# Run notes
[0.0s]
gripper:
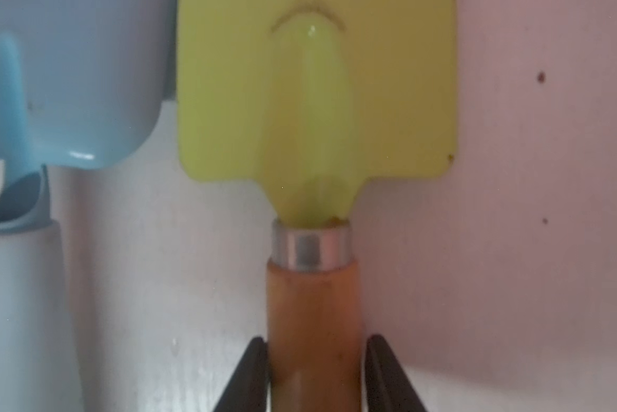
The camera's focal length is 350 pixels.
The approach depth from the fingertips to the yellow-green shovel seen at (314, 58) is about 1.6 centimetres.
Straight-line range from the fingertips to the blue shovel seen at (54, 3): 10.8 centimetres.
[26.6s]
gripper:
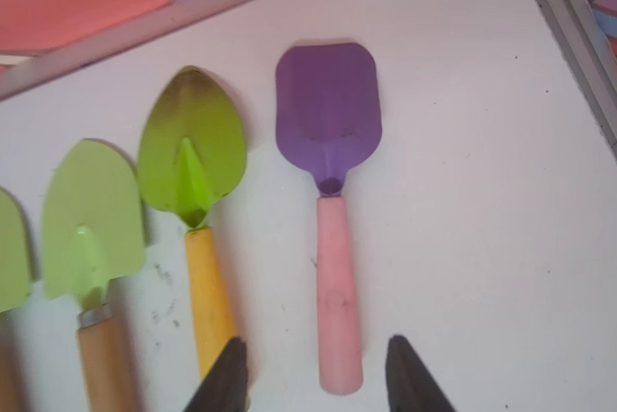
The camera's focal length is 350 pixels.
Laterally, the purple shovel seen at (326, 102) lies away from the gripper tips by 0.4 centimetres to the right.
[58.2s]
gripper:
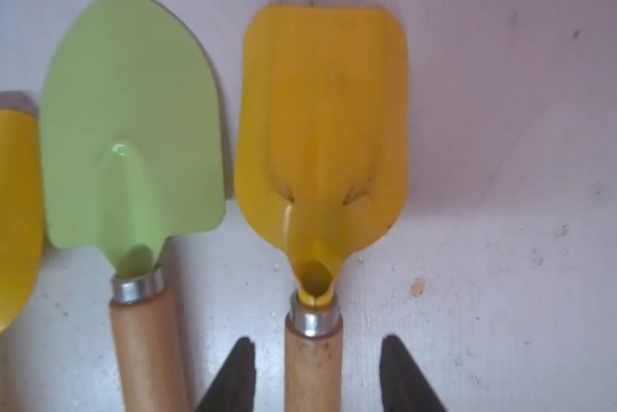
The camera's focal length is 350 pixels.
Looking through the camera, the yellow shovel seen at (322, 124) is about 12.7 centimetres away.
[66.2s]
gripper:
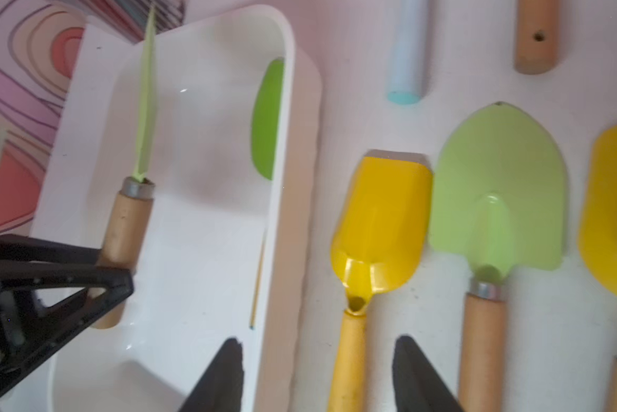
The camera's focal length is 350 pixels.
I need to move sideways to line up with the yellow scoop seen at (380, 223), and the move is 4.2 centimetres to the right.
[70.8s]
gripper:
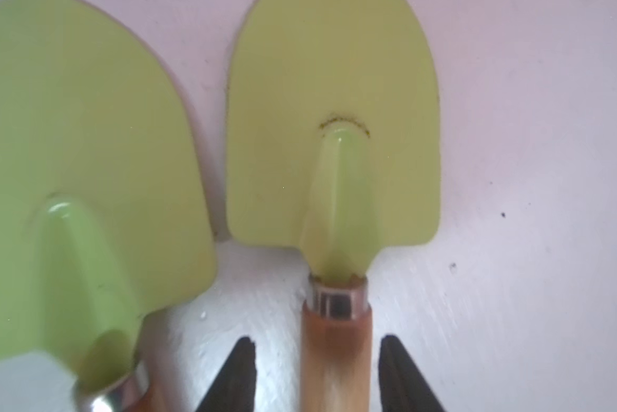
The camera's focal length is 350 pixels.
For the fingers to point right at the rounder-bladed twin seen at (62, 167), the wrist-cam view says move up.
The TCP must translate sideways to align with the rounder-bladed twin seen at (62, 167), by 7.7 centimetres to the left.
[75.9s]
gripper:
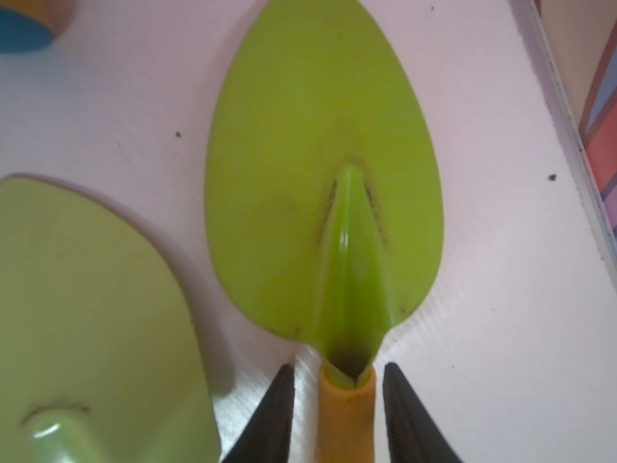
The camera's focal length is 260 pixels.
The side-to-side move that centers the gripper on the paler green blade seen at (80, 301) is 7.6 centimetres to the left.
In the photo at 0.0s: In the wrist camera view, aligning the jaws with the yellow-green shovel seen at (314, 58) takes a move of 0.1 centimetres to the left and 7.1 centimetres up.
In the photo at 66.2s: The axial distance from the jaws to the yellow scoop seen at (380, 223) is 13.6 centimetres.
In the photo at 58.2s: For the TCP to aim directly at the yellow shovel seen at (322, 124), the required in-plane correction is 0.1 centimetres to the right and 4.0 centimetres up.
